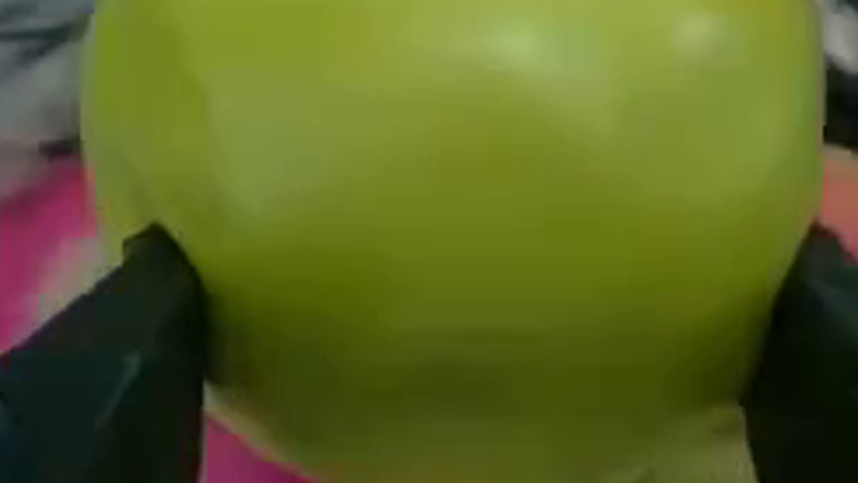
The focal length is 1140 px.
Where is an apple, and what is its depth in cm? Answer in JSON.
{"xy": [450, 159], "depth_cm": 8.3}
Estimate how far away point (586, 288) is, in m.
0.085
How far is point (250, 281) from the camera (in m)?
0.091
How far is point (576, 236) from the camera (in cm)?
8.4
